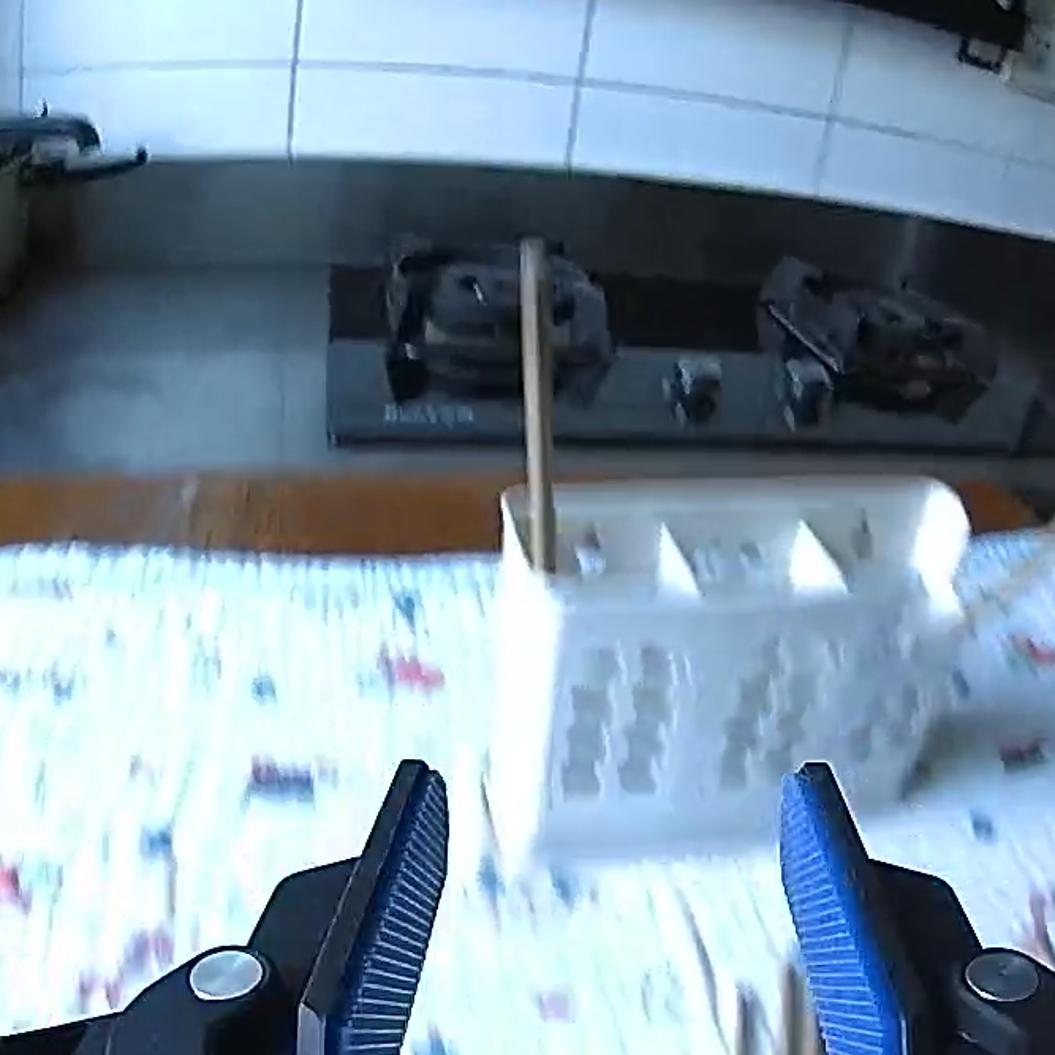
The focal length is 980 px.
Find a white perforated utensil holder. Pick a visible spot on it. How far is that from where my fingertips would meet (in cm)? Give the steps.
Where the fingertips would meet: pixel (614, 797), depth: about 13.1 cm
White perforated utensil holder: pixel (714, 638), depth: about 33.3 cm
Forward = object depth - fingertip depth = 33.3 - 13.1 = 20.2 cm
Right of the fingertips: about 3.4 cm
Down from the fingertips: about -0.2 cm
Straight-line distance = sqrt(forward^2 + right^2 + down^2) = sqrt(20.2^2 + 3.4^2 + (-0.2)^2) = 20.5 cm
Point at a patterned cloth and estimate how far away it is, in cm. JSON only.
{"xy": [90, 760], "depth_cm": 38.8}
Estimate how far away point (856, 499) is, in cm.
40.2
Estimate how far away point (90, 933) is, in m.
0.313
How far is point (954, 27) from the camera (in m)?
1.031
